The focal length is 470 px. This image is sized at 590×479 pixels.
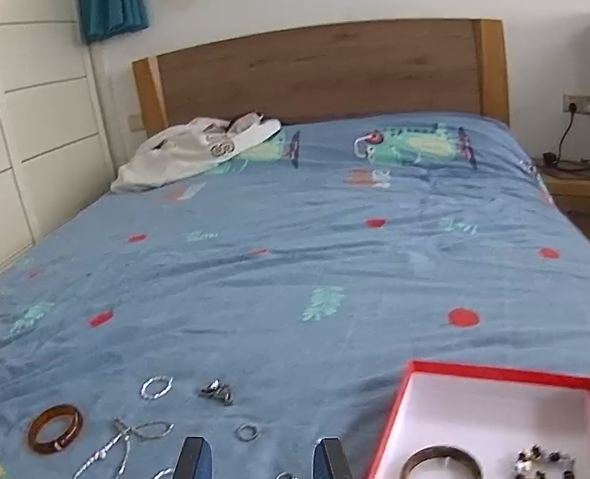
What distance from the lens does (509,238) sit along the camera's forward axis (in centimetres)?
84.5

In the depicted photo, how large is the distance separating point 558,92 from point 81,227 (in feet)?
6.148

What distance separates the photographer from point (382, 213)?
3.307 feet

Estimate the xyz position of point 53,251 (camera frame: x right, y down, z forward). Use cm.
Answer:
(-63.2, 1.0, 111.0)

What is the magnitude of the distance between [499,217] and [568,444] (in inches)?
26.06

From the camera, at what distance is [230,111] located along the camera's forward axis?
195.4cm

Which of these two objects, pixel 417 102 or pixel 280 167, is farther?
pixel 417 102

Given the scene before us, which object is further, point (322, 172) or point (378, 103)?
point (378, 103)

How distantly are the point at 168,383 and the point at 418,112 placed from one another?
143.2cm

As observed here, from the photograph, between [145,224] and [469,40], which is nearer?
[145,224]

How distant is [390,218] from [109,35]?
5.575 ft

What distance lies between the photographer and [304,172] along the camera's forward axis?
140.7 centimetres

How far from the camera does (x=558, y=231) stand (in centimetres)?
89.0

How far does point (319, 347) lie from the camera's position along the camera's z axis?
0.564 metres

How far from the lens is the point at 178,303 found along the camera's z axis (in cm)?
71.7

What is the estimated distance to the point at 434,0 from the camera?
65.21 inches

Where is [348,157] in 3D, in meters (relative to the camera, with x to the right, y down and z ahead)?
(0.170, -0.266, 1.464)
